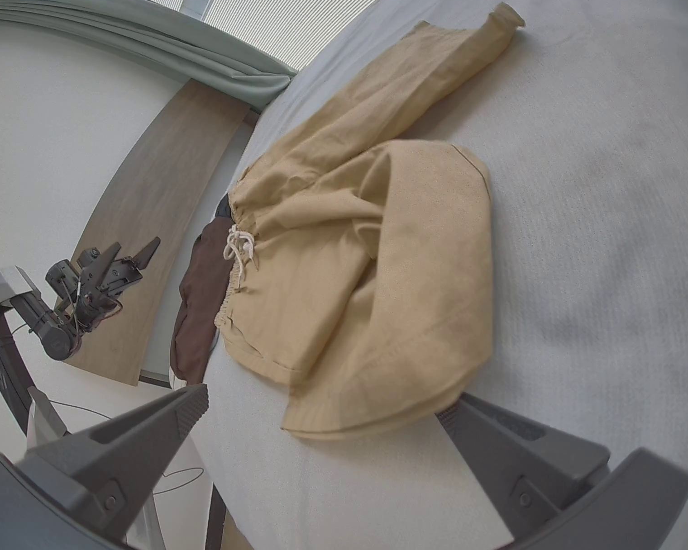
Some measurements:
The surface at [194, 299] sits 433 mm from the camera.
The picture puts the surface at [343, 295] at a depth of 164 mm.
Of the surface at [252, 344] and the surface at [510, 324], the camera is farther from the surface at [252, 344].
The surface at [351, 123] lies at roughly 187 mm from the camera.
The estimated depth of the surface at [386, 365] from the camera is 83 mm.
From the viewpoint of this photo, the surface at [200, 90] is 907 mm away.
The estimated distance from the surface at [386, 365] to the surface at [200, 90] is 1531 mm.
